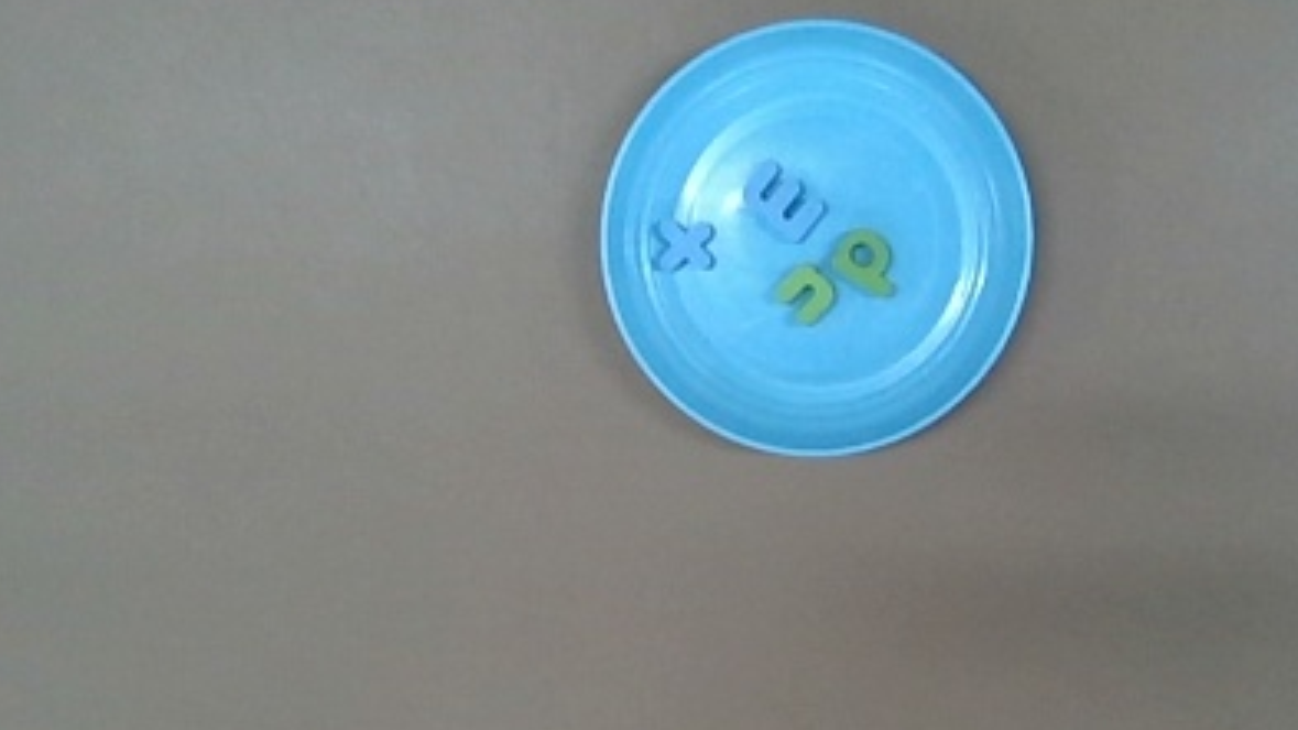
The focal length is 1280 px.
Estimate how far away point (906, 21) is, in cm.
59.8
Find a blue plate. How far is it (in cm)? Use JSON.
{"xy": [817, 216], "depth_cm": 60.6}
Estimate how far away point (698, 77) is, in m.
0.585
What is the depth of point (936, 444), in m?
0.628
